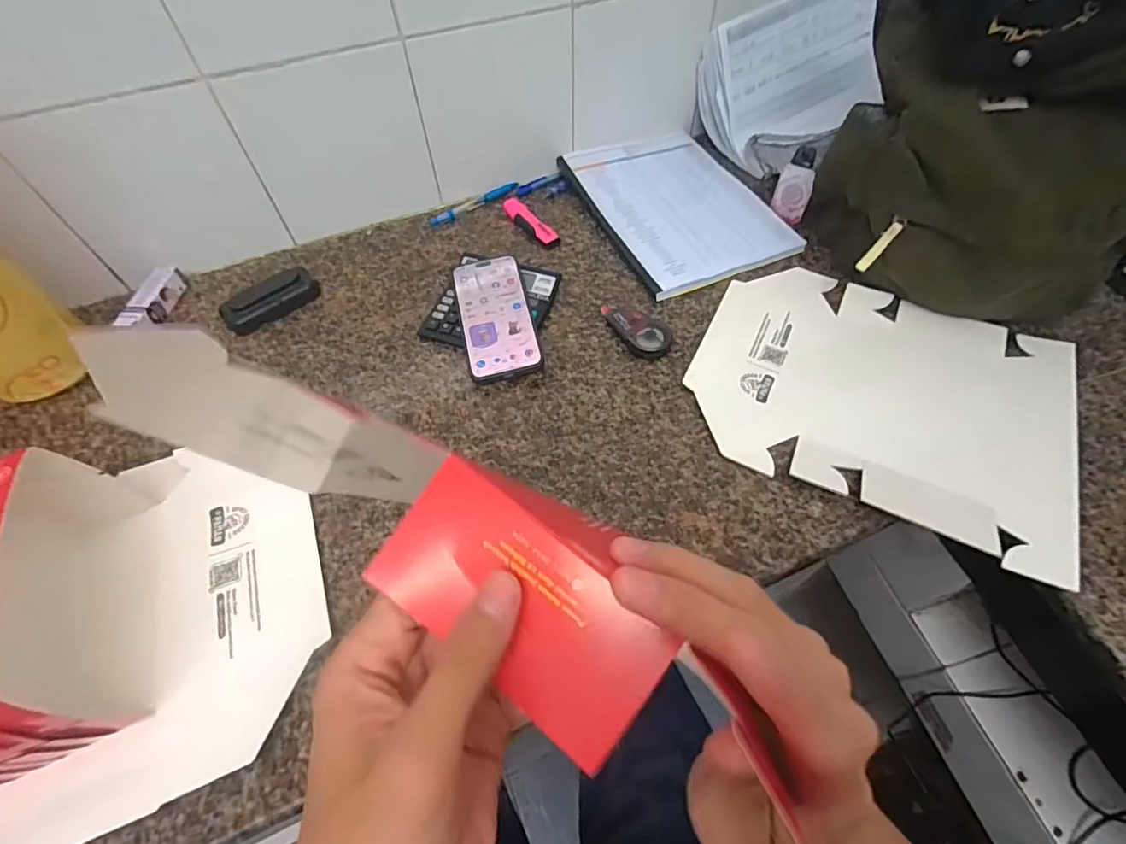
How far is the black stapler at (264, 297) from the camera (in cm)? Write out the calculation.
Opposite edges: (224, 323), (313, 278)
Real size ≈ 11.6 cm
Apparent size = √((313 - 224)² + (323 - 278)²) = 100 px
Focal length ≈ 510 px
Distance from the camera = focal length · real size / apparent size = 510 · 11.6 / 100 = 59.2 cm
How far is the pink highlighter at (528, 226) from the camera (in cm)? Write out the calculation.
Opposite edges: (504, 200), (556, 246)
Real size ≈ 9.1 cm
Apparent size = √((556 - 504)² + (246 - 200)²) = 69 px
Distance from the camera = focal length · real size / apparent size = 510 · 9.1 / 69 = 67.3 cm
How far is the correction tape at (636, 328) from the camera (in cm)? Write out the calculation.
Opposite edges: (600, 311), (672, 343)
Real size ≈ 8.7 cm
Apparent size = √((672 - 600)² + (343 - 311)²) = 79 px
Distance from the camera = focal length · real size / apparent size = 510 · 8.7 / 79 = 56.2 cm
